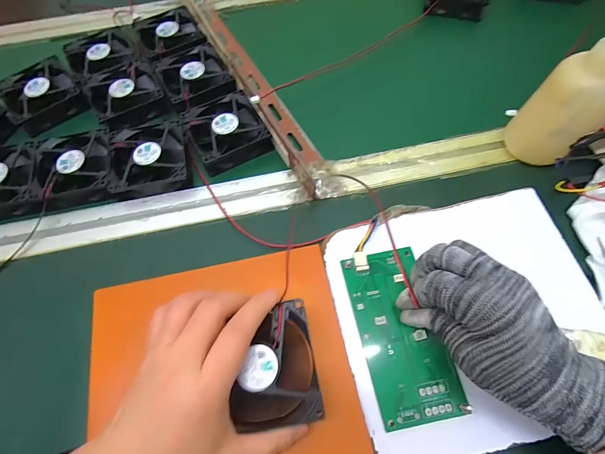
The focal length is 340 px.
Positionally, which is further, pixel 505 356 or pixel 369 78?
pixel 369 78

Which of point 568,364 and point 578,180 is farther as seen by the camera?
point 578,180

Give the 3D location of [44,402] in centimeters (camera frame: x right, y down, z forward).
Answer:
(-38.2, 26.0, 48.6)

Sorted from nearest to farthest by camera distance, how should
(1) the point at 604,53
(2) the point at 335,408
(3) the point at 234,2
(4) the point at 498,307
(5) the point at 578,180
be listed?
(4) the point at 498,307 → (2) the point at 335,408 → (1) the point at 604,53 → (5) the point at 578,180 → (3) the point at 234,2

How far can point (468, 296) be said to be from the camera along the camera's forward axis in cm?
21.3

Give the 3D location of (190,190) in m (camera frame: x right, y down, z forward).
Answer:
(-0.120, -0.039, 0.359)

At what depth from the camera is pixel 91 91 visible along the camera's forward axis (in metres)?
0.40

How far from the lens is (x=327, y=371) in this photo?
0.26m

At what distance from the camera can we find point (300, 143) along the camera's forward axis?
0.39m

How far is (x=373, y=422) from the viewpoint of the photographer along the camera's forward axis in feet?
0.82

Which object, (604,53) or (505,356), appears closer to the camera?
(505,356)

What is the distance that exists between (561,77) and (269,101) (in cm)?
28.6

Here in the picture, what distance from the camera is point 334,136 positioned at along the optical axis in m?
0.56

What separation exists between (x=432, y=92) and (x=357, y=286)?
0.43 m

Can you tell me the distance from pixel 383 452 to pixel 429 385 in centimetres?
5.8

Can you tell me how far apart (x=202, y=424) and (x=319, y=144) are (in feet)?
1.50

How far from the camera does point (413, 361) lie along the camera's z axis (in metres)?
0.26

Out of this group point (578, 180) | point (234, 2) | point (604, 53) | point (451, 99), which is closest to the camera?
point (604, 53)

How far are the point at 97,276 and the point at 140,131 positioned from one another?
0.28 metres

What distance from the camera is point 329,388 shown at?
10.05 inches

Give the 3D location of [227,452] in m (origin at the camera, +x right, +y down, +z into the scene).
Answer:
(-0.045, 0.136, 0.201)

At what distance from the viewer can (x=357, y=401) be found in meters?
0.25

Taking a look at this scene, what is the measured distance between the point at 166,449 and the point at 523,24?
68.5 centimetres
